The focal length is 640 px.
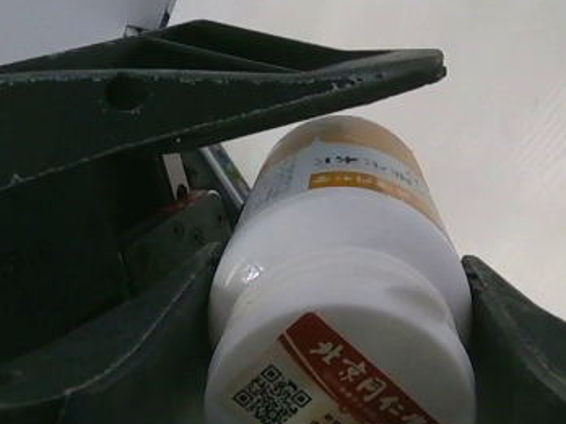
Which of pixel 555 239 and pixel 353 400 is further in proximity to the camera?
pixel 555 239

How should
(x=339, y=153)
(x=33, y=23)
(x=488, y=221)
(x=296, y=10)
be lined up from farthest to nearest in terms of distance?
1. (x=33, y=23)
2. (x=296, y=10)
3. (x=488, y=221)
4. (x=339, y=153)

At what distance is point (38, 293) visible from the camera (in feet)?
0.481

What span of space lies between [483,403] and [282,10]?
0.529 m

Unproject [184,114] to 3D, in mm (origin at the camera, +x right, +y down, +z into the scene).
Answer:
(-21, -21, 140)

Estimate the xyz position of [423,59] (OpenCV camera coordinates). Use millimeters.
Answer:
(36, -39, 158)

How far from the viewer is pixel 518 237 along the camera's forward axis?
401 millimetres

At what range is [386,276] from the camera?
0.096 metres

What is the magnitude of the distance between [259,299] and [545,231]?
33.5 cm

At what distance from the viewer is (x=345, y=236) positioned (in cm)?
10.9

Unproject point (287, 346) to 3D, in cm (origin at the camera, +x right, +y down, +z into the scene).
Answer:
(0.1, 2.0, 9.5)

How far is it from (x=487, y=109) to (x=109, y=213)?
0.310 meters

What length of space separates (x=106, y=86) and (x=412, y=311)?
0.079m

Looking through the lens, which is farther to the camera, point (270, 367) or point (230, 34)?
point (230, 34)

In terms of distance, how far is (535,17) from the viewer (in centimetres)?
38.5

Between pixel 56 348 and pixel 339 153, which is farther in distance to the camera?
pixel 339 153

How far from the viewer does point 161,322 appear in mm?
101

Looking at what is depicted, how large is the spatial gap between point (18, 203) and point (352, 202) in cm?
7.4

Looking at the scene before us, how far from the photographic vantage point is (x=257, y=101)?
0.146 metres

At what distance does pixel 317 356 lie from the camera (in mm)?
95

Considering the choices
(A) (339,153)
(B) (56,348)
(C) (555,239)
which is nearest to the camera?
(B) (56,348)

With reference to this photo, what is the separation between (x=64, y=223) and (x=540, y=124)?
1.051 ft

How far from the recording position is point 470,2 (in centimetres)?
42.3
